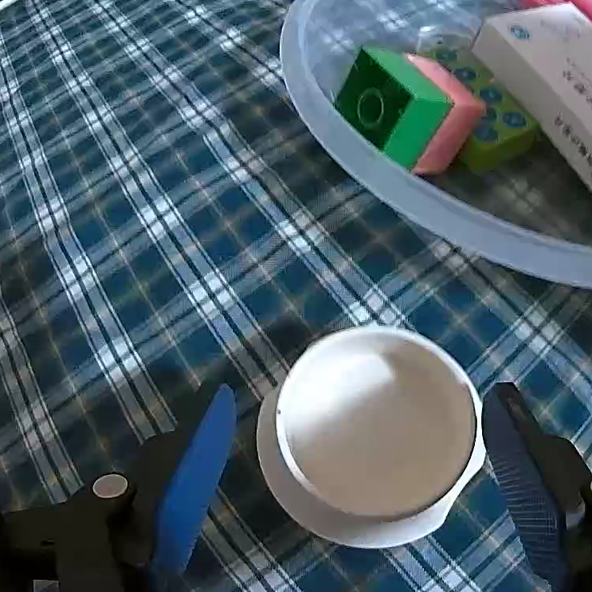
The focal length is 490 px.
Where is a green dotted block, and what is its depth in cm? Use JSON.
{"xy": [386, 99], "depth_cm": 14.9}
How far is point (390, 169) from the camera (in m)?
0.138
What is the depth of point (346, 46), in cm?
22.2
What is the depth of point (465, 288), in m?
0.159
